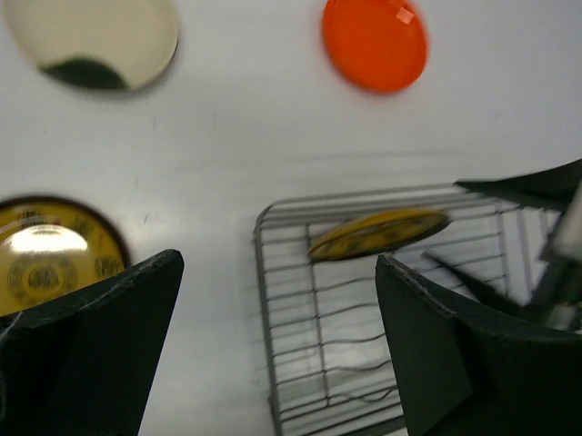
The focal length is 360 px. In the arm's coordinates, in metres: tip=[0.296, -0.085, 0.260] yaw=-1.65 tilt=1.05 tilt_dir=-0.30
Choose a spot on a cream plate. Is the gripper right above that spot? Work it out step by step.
Cream plate: pixel (95, 41)
Going straight down, the gripper lands at: (203, 263)
Offset right in the picture ≈ -0.117 m
Offset up in the picture ≈ 0.217 m
Picture right, in the arm's axes = (cos(yaw), sin(yaw)) = (cos(-1.65), sin(-1.65)) = (-0.079, -0.997)
Picture up, in the arm's axes = (-sin(yaw), cos(yaw)) = (0.997, -0.079)
Move = offset right × picture right + offset up × picture up = -0.117 × (-0.079, -0.997) + 0.217 × (0.997, -0.079) = (0.226, 0.100) m
New position = tip + move = (0.296, -0.085) + (0.226, 0.100) = (0.522, 0.015) m
Length of the move = √(0.226² + 0.100²) = 0.247 m
Lined up (within 0.02 m)? 0.247 ≥ 0.02, so no
